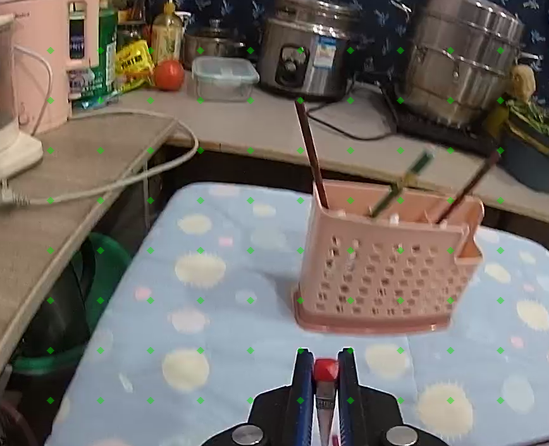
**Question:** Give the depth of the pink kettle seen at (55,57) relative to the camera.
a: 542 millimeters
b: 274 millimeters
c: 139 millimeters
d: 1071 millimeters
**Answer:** a

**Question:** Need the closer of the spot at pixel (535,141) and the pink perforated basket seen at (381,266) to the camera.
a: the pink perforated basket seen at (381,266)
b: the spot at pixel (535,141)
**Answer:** a

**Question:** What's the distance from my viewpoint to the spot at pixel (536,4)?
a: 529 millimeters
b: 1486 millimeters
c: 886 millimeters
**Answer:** c

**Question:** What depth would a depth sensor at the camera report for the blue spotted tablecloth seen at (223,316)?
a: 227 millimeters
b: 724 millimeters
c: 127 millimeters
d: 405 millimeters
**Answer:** d

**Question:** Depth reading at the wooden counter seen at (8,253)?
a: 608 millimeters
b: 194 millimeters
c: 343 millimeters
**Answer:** c

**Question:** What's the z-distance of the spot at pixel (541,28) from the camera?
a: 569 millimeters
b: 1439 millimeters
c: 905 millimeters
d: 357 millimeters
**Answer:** c

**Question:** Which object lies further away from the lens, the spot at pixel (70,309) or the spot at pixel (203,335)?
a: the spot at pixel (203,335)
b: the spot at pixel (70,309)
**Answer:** b

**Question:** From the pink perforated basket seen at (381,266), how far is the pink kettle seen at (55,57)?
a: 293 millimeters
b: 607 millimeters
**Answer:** b

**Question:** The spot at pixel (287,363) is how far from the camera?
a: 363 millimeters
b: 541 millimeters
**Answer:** a

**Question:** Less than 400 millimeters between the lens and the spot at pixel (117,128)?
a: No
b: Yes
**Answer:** a

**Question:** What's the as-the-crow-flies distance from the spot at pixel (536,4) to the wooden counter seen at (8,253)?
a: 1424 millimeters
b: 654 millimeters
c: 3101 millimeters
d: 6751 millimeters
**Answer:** a

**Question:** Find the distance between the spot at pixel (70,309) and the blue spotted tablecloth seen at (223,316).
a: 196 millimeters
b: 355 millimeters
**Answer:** b

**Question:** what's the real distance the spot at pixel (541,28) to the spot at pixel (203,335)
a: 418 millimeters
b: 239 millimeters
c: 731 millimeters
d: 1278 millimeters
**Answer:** d

